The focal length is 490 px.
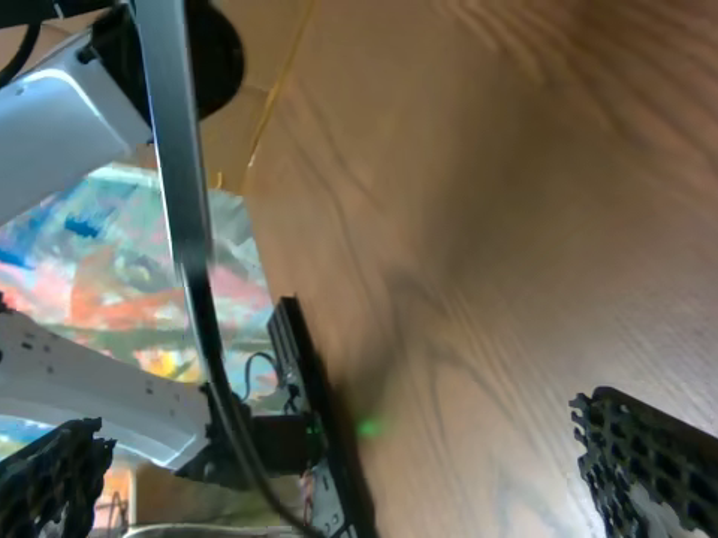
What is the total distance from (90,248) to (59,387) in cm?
69.2

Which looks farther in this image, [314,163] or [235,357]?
[235,357]

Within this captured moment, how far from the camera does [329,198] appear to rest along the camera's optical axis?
61.8 cm

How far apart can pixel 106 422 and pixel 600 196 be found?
38.5 centimetres

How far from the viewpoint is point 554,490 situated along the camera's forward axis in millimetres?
312

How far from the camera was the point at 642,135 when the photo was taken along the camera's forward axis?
295 mm

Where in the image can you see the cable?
(235, 438)

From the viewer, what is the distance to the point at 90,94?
0.225 meters

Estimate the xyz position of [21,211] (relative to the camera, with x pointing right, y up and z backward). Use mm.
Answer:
(-185, 32, -252)

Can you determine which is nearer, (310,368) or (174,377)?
(310,368)

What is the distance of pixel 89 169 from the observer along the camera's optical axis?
9.88 inches

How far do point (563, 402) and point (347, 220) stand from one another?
1.062 ft

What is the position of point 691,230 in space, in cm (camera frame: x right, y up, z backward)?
(17.4, 2.0, -26.7)

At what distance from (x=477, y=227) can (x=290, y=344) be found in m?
0.306

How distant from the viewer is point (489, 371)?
368 millimetres

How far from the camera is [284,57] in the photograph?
0.792m

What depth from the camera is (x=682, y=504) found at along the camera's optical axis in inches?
2.80

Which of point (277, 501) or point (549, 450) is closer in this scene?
point (549, 450)
